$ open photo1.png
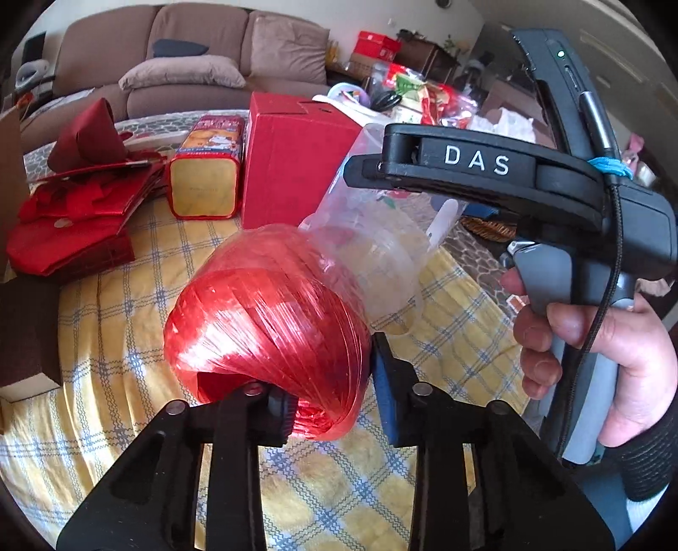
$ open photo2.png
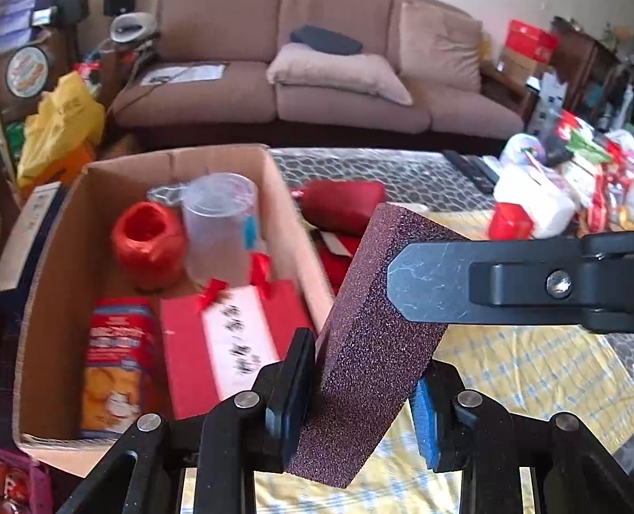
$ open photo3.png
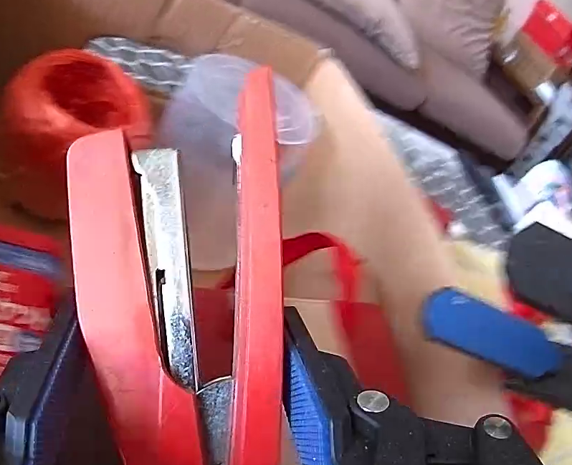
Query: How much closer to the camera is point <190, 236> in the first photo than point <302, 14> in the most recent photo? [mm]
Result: 797
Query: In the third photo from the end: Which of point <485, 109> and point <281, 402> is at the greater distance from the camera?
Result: point <485, 109>
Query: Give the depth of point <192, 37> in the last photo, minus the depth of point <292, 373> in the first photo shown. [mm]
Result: 196
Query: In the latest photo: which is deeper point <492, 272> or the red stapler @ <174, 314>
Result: point <492, 272>
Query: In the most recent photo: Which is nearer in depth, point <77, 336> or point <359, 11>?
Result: point <77, 336>
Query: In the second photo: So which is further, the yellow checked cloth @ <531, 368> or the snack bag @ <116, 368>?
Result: yellow checked cloth
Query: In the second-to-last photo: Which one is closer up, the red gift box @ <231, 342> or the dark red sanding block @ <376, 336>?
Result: dark red sanding block
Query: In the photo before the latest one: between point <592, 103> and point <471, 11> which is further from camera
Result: point <592, 103>
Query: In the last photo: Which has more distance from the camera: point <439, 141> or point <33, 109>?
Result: point <439, 141>
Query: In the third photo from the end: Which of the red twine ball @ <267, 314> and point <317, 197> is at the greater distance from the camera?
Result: point <317, 197>
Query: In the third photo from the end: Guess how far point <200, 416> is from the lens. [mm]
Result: 66
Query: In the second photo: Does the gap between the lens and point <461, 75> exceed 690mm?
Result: yes
